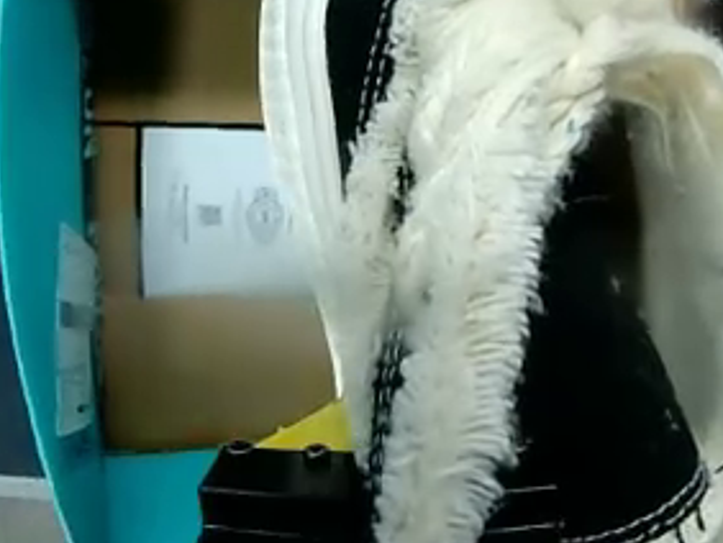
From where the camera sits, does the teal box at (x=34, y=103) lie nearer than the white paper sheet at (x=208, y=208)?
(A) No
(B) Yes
B
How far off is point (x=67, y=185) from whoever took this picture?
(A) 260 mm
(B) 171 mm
A
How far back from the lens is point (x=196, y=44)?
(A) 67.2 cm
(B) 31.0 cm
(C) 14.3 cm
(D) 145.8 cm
B
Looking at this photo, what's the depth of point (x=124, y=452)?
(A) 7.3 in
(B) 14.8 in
B
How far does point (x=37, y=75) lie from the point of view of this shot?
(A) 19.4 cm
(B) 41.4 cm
A
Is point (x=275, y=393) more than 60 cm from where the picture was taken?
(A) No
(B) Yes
A
